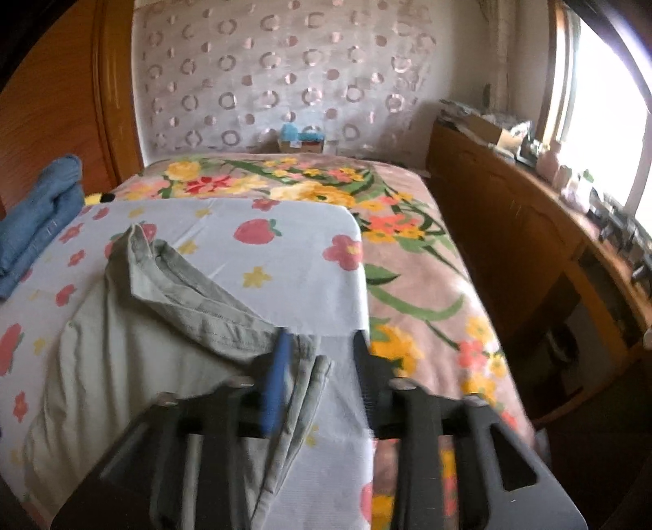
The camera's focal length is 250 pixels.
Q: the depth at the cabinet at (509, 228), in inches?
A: approx. 37.0 inches
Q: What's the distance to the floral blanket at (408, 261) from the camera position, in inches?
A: approx. 25.9 inches
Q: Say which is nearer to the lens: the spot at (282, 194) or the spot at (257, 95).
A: the spot at (282, 194)
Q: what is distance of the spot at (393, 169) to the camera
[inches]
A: approx. 47.5 inches
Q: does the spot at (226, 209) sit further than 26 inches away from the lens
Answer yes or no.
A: no
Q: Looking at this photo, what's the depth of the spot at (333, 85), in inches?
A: approx. 57.5 inches
